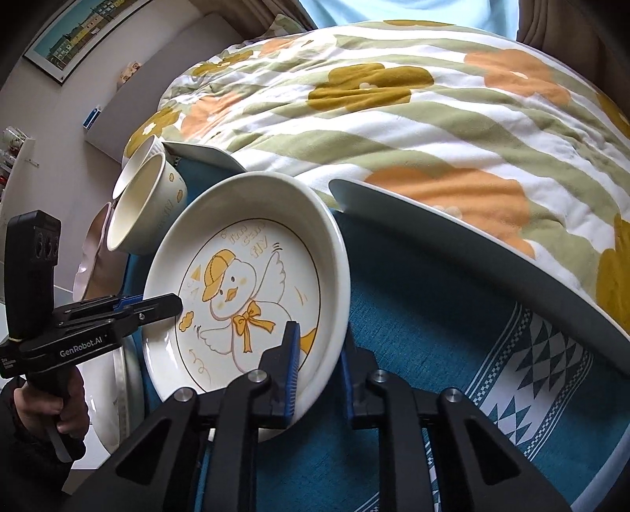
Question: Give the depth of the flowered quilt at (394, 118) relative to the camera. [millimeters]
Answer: 344 millimeters

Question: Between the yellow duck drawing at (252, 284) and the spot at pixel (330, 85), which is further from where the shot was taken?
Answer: The spot at pixel (330, 85)

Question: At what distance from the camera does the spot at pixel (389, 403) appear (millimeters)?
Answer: 64 millimeters

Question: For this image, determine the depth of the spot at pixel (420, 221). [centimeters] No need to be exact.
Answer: 10 centimeters

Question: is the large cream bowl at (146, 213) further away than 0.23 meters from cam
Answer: No

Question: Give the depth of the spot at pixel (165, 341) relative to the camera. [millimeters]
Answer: 155 millimeters

